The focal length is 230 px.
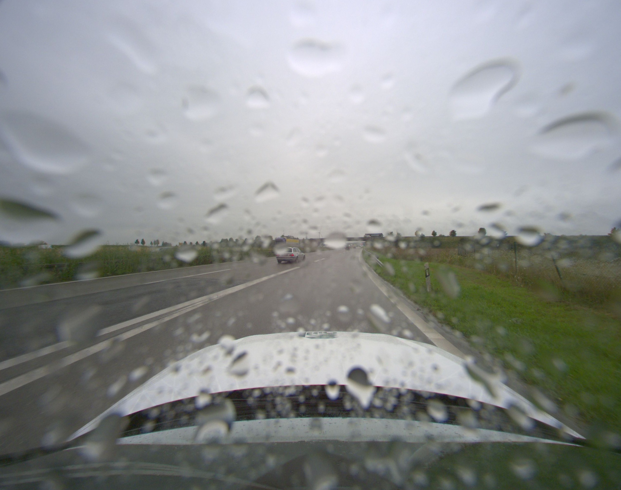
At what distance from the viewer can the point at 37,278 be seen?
9155 mm

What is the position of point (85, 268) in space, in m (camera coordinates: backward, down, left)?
(-10.79, 1.14, 10.66)

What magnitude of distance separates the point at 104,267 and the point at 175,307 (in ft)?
30.9

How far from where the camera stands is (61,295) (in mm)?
6914

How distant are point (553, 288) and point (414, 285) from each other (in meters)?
4.44

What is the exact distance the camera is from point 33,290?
25.3ft

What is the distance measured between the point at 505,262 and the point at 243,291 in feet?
41.7

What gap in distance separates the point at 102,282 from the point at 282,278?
293 inches

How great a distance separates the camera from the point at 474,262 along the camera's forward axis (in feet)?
54.3

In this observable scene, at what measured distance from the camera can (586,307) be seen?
601cm

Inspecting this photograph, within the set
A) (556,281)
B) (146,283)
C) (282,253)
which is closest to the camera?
(556,281)

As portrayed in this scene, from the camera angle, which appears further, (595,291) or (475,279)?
(475,279)

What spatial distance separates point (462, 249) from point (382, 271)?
12.8 meters

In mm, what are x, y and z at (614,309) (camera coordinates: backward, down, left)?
(-5618, 1567, -7235)

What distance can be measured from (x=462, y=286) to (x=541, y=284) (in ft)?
8.30

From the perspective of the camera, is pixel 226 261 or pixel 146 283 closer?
pixel 146 283

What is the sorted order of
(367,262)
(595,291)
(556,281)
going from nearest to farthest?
1. (595,291)
2. (556,281)
3. (367,262)

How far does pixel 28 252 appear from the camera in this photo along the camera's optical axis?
1000 centimetres

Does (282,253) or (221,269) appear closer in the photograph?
(221,269)

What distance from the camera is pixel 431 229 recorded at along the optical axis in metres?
7.42

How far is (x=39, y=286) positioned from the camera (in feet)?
29.2

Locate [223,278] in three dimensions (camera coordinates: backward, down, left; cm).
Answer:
(-1061, 156, 417)

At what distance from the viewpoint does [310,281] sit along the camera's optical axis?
983 cm
